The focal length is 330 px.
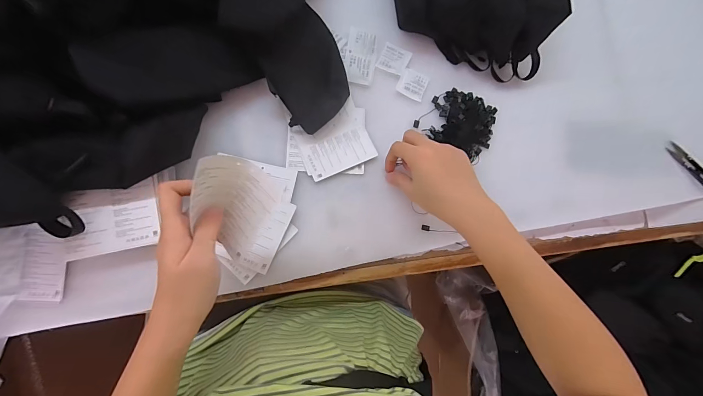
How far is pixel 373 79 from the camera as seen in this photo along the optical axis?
443 millimetres

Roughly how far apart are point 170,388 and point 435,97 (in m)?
0.43

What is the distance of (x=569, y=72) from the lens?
1.620 ft

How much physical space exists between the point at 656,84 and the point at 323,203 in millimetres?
550

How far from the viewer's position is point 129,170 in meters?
0.34

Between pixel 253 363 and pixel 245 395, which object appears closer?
pixel 245 395

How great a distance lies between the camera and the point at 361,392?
0.31 m

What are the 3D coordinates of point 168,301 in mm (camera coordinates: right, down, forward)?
(-145, 82, 260)

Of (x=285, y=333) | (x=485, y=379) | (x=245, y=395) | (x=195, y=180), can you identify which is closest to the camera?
(x=195, y=180)

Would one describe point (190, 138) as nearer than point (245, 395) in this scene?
No

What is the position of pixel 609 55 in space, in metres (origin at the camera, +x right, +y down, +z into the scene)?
(0.407, -0.225, 0.519)

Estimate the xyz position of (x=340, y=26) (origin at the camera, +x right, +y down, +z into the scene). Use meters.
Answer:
(-0.015, -0.229, 0.440)

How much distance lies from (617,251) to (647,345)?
183 mm

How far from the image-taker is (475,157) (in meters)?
0.44

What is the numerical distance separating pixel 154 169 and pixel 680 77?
2.486 ft

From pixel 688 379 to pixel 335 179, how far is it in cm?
73.7

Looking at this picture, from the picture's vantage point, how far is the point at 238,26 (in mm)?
361

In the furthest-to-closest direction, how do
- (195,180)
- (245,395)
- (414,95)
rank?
(414,95) → (245,395) → (195,180)

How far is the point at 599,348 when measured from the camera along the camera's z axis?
303 mm

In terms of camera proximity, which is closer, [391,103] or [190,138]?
[190,138]

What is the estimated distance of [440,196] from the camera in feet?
1.14

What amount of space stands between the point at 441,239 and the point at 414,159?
13.0 cm

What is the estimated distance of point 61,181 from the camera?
0.33 m
